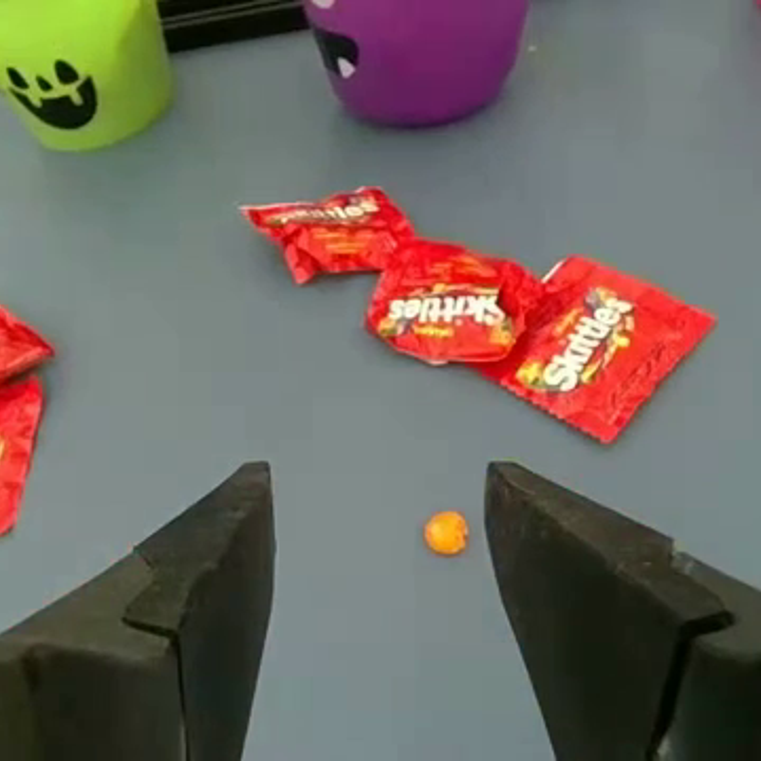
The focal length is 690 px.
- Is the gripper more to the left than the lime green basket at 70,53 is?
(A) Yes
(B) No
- (B) No
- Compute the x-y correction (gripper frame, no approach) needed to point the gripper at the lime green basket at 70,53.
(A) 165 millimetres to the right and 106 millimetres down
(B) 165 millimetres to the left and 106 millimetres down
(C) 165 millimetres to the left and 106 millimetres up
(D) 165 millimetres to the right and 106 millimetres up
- (C) 165 millimetres to the left and 106 millimetres up
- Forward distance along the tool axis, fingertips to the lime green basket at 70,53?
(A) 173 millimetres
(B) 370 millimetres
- (B) 370 millimetres
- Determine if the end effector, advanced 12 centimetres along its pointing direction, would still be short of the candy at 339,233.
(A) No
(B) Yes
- (B) Yes
